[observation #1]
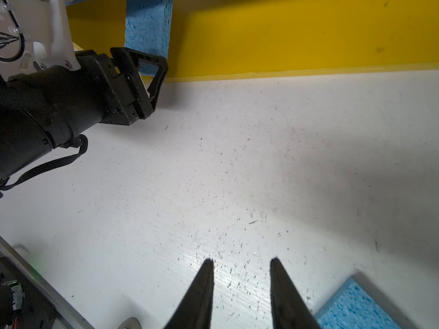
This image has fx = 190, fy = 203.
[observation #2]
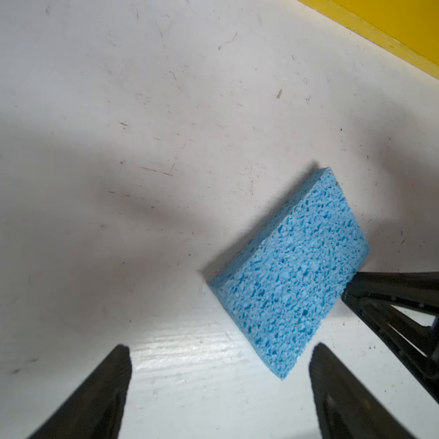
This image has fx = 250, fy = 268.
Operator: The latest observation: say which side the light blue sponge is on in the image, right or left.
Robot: right
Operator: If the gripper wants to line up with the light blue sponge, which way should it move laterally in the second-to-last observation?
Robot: left
